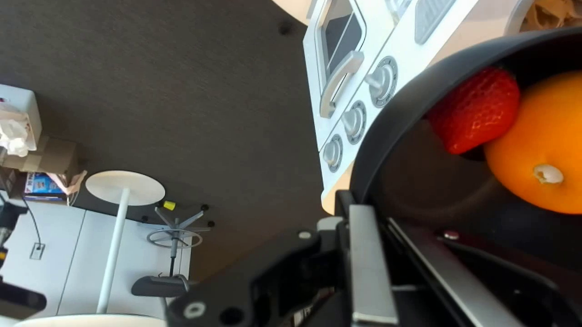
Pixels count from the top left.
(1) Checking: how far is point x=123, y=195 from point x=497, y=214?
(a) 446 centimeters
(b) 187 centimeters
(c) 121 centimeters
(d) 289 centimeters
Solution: d
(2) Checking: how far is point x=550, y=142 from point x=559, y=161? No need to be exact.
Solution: 1 centimeter
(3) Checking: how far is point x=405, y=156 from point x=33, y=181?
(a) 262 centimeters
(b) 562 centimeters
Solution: a
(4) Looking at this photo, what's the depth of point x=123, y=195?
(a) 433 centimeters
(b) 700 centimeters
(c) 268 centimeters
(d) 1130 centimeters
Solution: c
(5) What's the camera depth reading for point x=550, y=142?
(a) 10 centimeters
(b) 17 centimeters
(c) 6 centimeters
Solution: b
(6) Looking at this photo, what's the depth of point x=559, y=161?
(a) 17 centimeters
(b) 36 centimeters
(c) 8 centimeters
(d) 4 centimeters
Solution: a
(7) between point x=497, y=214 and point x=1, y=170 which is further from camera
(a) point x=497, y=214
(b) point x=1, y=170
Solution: b
